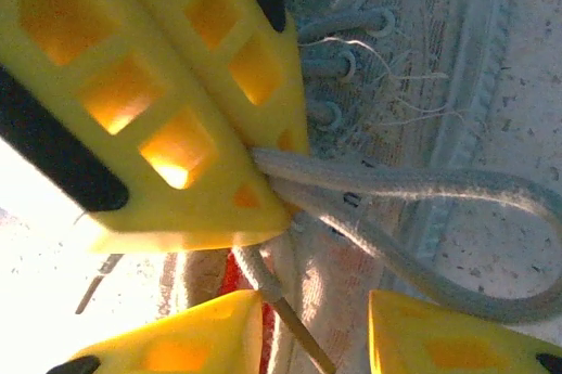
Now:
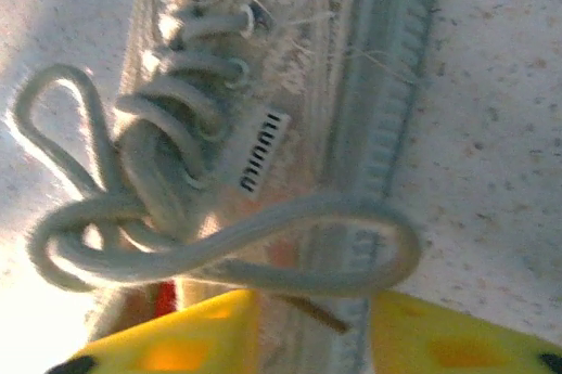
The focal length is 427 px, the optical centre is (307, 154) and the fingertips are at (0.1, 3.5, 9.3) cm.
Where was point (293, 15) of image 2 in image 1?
[392, 67]
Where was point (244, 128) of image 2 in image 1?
[337, 173]
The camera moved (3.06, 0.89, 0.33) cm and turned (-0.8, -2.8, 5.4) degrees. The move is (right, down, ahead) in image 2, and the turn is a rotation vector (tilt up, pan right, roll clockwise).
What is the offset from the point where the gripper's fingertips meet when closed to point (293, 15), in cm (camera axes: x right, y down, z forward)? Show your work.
Same point in image 1: (392, 67)
Lens distortion: small
Corrected for the turn = (392, 67) rotated by (0.8, 2.8, -5.4) degrees = (405, 51)
Shift in x = 405 − 293 = 112 px
Pixels from centre = 405 − 307 = 98 px
Depth = (focal length × move right − pixels from centre × move ahead) ÷ shift = (427 × 3.06 − 98 × 0.33) ÷ 112 = (1306.62 − 32.34) ÷ 112 = 1274.28 ÷ 112 = 11.4 cm
Right of the camera = (x − centre x) × depth ÷ focal length = (293 − 307) × 11.4 ÷ 427 = -0.4 cm
Down from the camera = (y − centre y) × depth ÷ focal length = (15 − 154) × 11.4 ÷ 427 = -3.7 cm
From the fingertips = (right, down, depth) − fingertips = (-0.4, -3.7, 11.4) − (0.1, 3.5, 9.3) = (-0.5, -7.2, 2.1) cm
Is that point where the fingertips would close? no
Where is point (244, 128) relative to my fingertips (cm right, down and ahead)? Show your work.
Same point in image 1: (337, 173)
Lens distortion: small
Corrected for the turn = (337, 173) rotated by (0.8, 2.8, -5.4) degrees = (359, 163)
Shift in x = 359 − 244 = 115 px
Pixels from centre = 359 − 307 = 52 px
Depth = (focal length × move right − pixels from centre × move ahead) ÷ shift = (427 × 3.06 − 52 × 0.33) ÷ 115 = (1306.62 − 17.16) ÷ 115 = 1289.46 ÷ 115 = 11.2 cm
Right of the camera = (x − centre x) × depth ÷ focal length = (244 − 307) × 11.2 ÷ 427 = -1.7 cm
Down from the camera = (y − centre y) × depth ÷ focal length = (128 − 154) × 11.2 ÷ 427 = -0.7 cm
From the fingertips = (right, down, depth) − fingertips = (-1.7, -0.7, 11.2) − (0.1, 3.5, 9.3) = (-1.8, -4.2, 1.9) cm
Is that point where the fingertips would close? no
